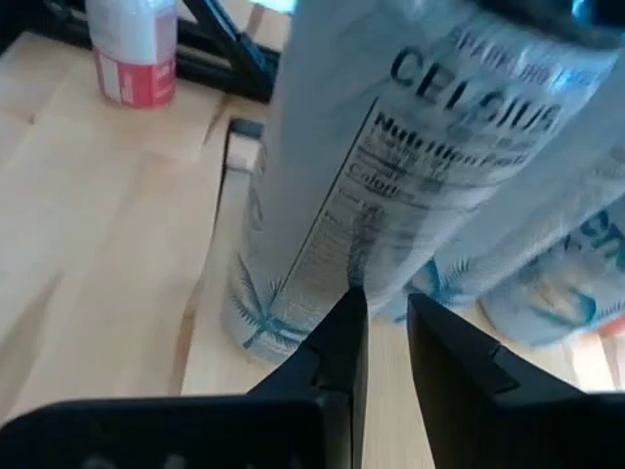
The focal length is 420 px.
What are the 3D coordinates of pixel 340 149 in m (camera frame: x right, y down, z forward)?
(0.006, -0.016, 0.081)

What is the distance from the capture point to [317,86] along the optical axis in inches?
3.04

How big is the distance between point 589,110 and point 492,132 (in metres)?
0.041

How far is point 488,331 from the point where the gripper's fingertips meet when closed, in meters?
0.128

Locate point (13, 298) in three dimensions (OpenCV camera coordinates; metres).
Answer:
(-0.198, 0.043, 0.302)

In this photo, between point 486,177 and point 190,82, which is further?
point 190,82

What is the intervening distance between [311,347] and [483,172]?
0.148 feet

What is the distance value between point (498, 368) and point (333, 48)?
0.192 feet

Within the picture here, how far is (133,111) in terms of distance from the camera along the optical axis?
41.3 centimetres

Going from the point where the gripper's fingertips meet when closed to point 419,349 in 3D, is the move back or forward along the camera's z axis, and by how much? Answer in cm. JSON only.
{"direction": "back", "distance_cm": 1.8}

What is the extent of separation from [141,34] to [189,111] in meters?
0.094

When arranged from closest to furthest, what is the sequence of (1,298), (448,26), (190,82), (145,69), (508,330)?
(448,26)
(508,330)
(1,298)
(145,69)
(190,82)

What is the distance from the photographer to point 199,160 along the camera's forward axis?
40.3 centimetres

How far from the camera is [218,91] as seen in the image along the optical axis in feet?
1.496

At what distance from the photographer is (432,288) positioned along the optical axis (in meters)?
0.156

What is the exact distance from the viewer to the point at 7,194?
0.339 meters

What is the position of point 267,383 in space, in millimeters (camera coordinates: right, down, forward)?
(-6, 22, 64)

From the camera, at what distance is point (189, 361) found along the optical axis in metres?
0.169

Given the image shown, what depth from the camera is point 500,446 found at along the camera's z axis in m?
0.053

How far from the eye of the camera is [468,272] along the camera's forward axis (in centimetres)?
14.4

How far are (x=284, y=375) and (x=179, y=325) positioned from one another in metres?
0.276

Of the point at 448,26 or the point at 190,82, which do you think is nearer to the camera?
the point at 448,26

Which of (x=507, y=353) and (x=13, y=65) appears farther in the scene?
(x=13, y=65)

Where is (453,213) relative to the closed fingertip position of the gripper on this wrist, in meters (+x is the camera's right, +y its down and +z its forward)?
(0.008, -0.023, -0.020)

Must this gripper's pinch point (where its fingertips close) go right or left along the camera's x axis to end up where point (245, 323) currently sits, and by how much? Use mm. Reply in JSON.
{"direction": "left", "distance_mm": 46}

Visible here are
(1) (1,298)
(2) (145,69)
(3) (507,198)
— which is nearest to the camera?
(3) (507,198)

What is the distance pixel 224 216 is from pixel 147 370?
0.501ft
